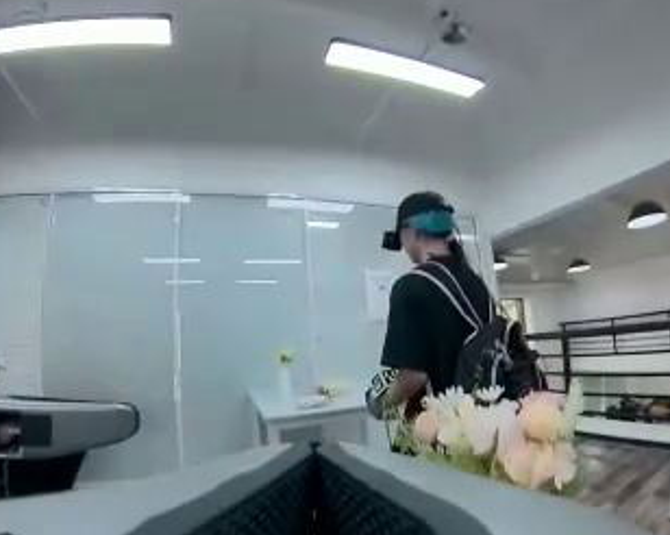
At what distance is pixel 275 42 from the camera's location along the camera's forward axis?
8.117 feet

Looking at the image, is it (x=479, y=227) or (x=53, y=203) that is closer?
(x=53, y=203)

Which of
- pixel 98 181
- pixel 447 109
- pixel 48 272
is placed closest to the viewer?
pixel 48 272

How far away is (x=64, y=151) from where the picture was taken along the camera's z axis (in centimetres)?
232.6

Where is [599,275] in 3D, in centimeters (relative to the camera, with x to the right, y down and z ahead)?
(317.0, 5.2, 335.6)

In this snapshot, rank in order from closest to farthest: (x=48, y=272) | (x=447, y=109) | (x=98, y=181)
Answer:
(x=48, y=272) → (x=98, y=181) → (x=447, y=109)

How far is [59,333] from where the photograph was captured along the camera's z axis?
2011 mm

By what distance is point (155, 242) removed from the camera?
245.1 centimetres

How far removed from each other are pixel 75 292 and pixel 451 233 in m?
2.64

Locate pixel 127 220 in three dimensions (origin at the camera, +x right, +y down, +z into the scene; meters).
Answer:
(-1.696, -0.402, 2.404)

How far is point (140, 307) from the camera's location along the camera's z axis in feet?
7.53

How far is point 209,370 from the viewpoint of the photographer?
2.37 metres

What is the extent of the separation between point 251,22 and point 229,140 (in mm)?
1039

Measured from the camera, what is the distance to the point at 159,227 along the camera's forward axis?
2488 millimetres

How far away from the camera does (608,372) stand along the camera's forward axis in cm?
253.0

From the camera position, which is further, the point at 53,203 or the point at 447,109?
the point at 447,109

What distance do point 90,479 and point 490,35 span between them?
5018 millimetres

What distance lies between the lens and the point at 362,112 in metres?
3.24

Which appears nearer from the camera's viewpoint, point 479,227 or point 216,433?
point 216,433

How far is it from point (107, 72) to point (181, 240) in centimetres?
168.5

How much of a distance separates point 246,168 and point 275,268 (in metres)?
0.96

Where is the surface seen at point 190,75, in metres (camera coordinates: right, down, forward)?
(-1.275, -1.743, 2.579)

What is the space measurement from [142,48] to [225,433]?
3231 mm
